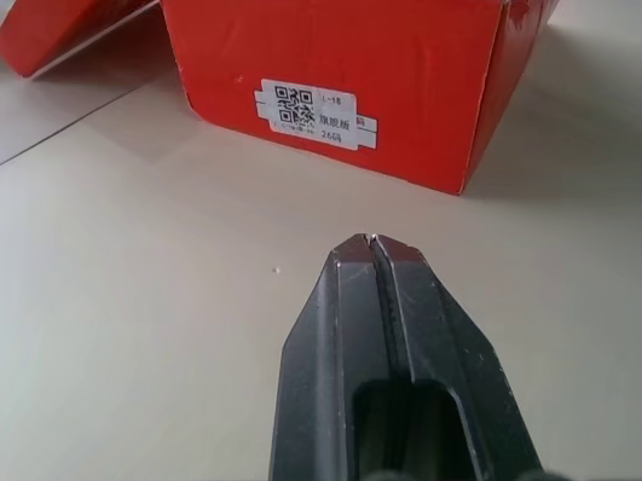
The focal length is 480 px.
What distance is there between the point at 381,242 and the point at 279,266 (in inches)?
3.70

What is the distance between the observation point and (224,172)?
0.710ft

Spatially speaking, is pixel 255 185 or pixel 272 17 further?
pixel 255 185

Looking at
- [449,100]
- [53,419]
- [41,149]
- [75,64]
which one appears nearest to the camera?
[53,419]

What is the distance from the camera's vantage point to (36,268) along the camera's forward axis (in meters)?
0.182

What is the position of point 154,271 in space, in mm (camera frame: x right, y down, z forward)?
(-62, 11, 179)

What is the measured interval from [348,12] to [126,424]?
153 millimetres

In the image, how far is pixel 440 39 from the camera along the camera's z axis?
0.523 feet

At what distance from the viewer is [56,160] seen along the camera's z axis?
0.227 meters

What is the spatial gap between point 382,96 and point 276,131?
0.198ft

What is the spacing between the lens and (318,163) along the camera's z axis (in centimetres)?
21.8

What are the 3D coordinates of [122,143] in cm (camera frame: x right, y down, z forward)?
(-9.7, -4.8, 23.4)

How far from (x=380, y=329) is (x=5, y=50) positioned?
30.4 centimetres

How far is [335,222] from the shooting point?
0.192 m

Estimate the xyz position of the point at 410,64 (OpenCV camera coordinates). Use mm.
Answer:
(32, -64, 171)

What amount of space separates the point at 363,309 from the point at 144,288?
0.126 meters

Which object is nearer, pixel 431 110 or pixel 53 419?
pixel 53 419

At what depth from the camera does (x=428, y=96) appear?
0.576ft

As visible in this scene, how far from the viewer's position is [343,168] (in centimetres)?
21.5

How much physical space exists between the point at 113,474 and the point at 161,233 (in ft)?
0.296

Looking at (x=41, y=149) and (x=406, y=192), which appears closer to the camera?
(x=406, y=192)

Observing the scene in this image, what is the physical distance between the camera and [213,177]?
8.45 inches

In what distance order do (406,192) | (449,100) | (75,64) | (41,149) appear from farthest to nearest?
(75,64) > (41,149) > (406,192) > (449,100)
